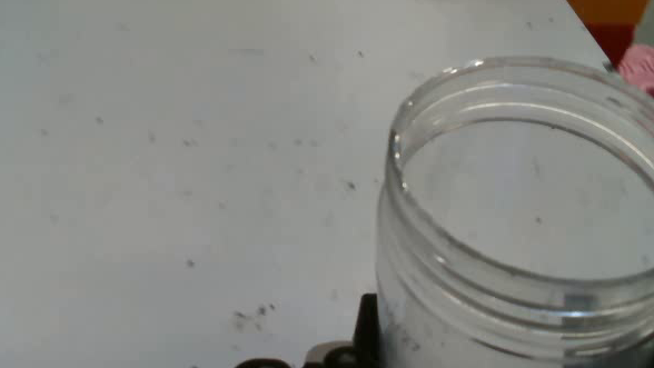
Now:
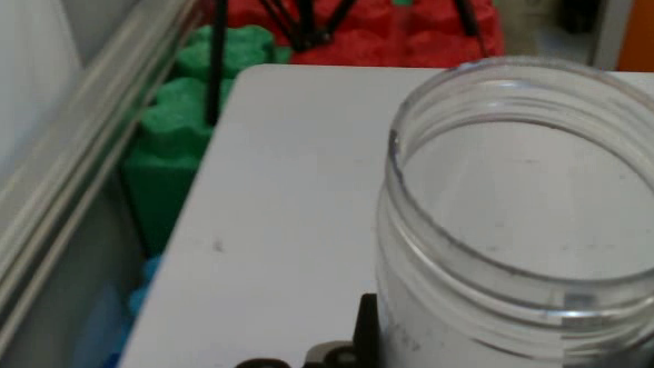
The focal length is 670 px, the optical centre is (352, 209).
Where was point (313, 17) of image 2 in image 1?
out of view
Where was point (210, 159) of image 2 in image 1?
out of view
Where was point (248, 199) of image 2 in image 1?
out of view
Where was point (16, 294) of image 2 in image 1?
out of view
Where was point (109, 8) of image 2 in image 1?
out of view
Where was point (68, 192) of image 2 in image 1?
out of view
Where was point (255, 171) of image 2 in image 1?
out of view
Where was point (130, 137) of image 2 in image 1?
out of view
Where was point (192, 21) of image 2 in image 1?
out of view
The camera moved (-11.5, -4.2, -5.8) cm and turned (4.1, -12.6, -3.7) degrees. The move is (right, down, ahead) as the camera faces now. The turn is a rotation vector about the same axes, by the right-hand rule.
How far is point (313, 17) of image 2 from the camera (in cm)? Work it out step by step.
Match in image 1: out of view, so can't triangulate
Depth ≈ 87.2 cm
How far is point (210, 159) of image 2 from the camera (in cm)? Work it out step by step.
Match in image 1: out of view, so can't triangulate
Depth ≈ 61.9 cm
